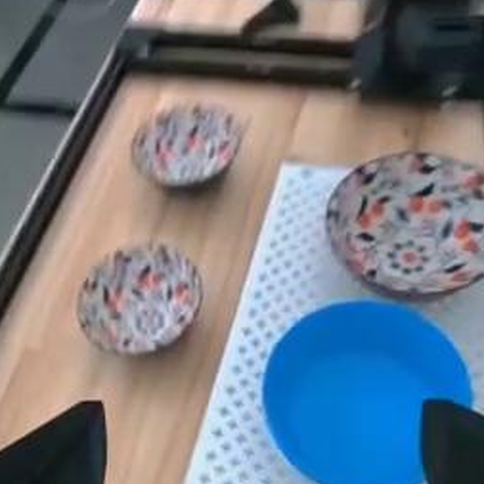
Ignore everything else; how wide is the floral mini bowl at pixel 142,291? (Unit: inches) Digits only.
4.6

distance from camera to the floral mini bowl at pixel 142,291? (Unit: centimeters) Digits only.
63.5

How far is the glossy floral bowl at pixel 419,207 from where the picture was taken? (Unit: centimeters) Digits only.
47.0

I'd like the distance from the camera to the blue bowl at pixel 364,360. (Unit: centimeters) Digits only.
41.0

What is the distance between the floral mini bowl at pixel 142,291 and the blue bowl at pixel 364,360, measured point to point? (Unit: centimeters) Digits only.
28.9

